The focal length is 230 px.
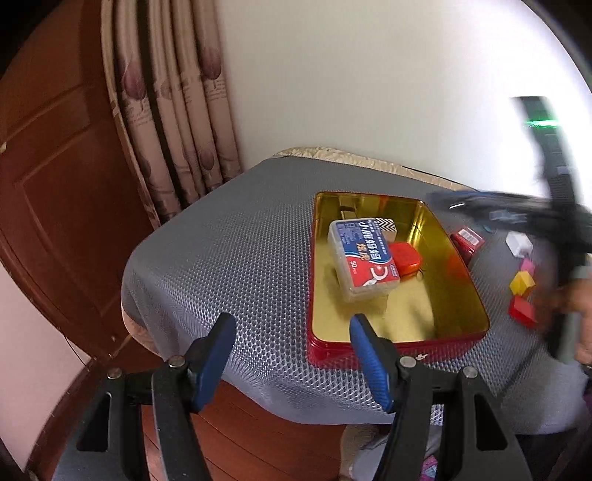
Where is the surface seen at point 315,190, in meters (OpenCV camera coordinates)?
(0.048, -0.130, 0.445)

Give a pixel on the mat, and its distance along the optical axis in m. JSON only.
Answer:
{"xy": [229, 252], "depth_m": 0.315}

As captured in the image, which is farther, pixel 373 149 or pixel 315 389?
pixel 373 149

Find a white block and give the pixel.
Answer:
[518, 242]

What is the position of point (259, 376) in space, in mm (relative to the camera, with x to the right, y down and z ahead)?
(-35, 135, 225)

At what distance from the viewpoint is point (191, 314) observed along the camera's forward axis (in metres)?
0.260

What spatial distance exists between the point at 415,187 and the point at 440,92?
28.3 centimetres

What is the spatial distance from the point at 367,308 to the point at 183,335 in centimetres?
30.7

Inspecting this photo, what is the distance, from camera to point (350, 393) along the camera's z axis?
175 millimetres

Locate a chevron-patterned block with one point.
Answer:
(387,228)

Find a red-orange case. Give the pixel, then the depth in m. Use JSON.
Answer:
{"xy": [405, 256], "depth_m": 0.262}

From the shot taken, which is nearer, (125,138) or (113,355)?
(125,138)

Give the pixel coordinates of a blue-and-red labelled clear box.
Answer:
(365, 259)

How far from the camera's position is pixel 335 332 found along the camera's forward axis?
0.224 metres

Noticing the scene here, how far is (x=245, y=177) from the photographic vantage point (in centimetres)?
52.6

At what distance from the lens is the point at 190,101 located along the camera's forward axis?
583 millimetres

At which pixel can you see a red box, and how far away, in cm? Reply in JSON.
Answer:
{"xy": [468, 241], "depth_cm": 24.1}

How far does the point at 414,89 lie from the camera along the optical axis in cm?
40.1

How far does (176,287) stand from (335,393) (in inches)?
9.28

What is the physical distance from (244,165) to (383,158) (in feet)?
1.830

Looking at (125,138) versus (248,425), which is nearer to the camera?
(125,138)

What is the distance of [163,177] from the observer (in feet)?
2.041

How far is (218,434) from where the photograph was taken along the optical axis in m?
0.542
